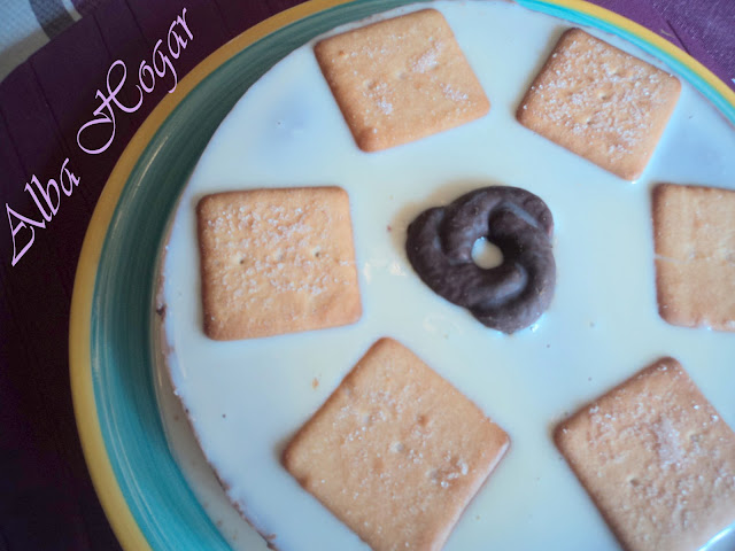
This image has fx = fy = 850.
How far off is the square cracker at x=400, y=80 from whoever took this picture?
29 cm.
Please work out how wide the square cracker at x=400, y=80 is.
5 cm.
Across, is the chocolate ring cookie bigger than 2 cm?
Yes.
